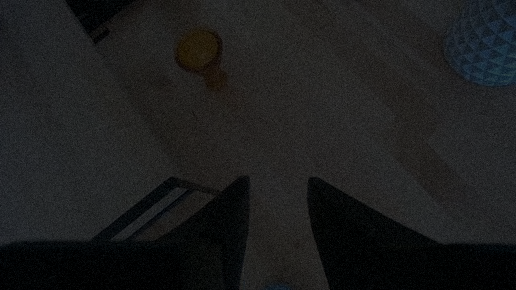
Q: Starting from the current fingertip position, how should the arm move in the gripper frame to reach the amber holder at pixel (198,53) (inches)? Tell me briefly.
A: That's 3.6 inches to the left, 1.8 inches up and 11.5 inches forward.
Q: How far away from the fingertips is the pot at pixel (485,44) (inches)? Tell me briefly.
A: 14.6 inches from the fingertips.
